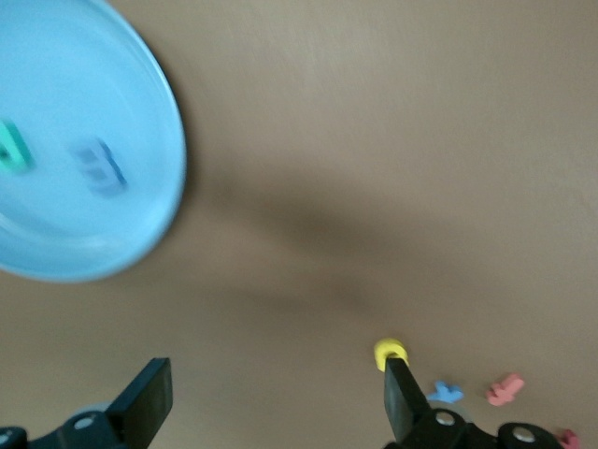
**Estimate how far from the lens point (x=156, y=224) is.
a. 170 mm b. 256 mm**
b

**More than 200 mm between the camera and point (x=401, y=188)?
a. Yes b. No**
a

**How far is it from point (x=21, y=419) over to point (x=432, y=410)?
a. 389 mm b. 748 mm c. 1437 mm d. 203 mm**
a

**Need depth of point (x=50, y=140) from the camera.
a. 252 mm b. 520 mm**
a

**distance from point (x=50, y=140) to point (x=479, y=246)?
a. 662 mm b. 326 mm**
b

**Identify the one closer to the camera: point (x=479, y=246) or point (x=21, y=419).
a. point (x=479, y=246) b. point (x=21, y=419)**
a

